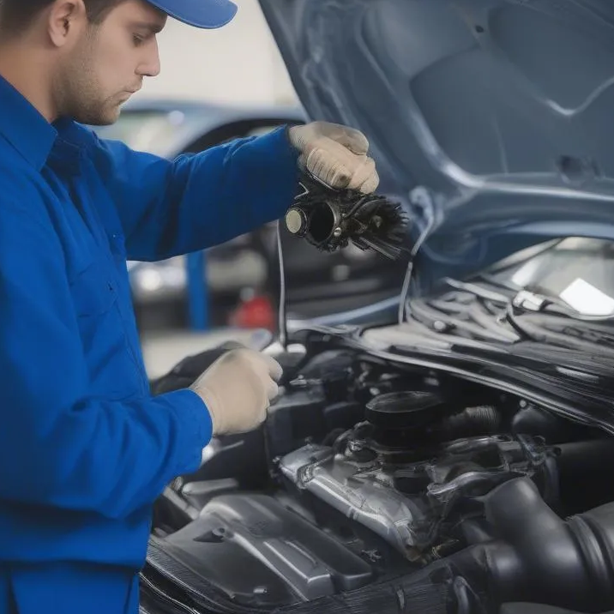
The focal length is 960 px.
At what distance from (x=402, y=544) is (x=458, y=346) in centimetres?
54

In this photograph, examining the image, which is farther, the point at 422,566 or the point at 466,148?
the point at 466,148

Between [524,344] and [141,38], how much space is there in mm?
1083

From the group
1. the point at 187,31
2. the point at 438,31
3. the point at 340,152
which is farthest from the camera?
the point at 187,31

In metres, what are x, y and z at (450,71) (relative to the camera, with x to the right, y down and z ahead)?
(0.30, -0.49, 1.98)

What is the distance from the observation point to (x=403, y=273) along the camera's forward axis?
2.61m

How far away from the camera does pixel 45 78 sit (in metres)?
1.22

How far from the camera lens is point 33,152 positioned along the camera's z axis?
3.89 feet

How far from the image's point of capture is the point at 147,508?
50.5 inches

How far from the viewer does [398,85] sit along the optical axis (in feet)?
6.91

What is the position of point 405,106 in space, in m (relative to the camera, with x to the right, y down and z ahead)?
(0.22, -0.46, 2.16)

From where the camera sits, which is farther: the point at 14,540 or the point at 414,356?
the point at 414,356

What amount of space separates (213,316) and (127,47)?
4.99 metres

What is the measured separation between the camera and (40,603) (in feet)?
3.91

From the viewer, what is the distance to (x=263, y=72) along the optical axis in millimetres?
7887

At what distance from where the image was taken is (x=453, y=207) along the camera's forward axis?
2.31m

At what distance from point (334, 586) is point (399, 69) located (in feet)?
3.54

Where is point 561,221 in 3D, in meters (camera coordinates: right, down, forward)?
(0.56, -0.19, 2.10)

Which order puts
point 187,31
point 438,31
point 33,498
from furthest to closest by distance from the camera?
point 187,31 → point 438,31 → point 33,498

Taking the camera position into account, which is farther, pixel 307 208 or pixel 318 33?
pixel 318 33

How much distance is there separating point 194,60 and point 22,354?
7023 mm

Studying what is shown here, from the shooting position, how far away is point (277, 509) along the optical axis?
6.70ft

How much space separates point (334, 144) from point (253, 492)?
102cm
